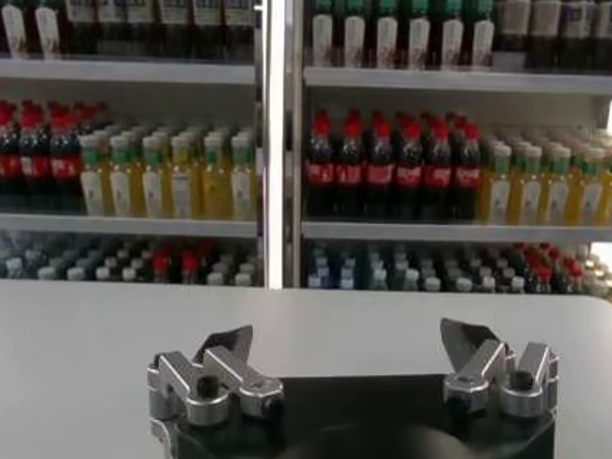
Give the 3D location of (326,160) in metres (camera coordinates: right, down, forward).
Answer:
(0.051, -0.161, 1.130)

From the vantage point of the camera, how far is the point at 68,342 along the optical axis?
51.8cm

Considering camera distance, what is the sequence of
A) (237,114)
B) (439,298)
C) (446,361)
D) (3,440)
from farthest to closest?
(237,114), (439,298), (446,361), (3,440)

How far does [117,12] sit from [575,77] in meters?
1.037

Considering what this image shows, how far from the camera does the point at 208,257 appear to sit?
1325 millimetres

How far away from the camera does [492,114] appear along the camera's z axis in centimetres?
139.6

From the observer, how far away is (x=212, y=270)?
4.228ft

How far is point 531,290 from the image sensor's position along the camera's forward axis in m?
1.170

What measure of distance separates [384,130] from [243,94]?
0.506 meters

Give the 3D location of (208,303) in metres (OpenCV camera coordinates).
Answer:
(-0.118, 0.091, 0.595)

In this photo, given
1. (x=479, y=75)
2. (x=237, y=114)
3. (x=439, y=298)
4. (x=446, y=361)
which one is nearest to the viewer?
(x=446, y=361)

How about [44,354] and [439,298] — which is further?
[439,298]

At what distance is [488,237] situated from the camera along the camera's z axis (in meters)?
1.130

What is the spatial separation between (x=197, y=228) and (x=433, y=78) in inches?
25.70

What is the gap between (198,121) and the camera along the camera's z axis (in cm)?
141.0

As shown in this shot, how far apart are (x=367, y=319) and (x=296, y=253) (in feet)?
1.952

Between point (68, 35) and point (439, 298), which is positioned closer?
point (439, 298)

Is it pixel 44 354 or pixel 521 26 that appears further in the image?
pixel 521 26

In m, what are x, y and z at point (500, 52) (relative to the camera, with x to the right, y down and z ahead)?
(0.448, -0.407, 1.074)

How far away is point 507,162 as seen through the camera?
3.616 feet

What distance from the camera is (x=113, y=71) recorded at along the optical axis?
43.23 inches

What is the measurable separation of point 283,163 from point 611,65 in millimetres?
797

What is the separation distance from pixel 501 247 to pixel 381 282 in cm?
44.1
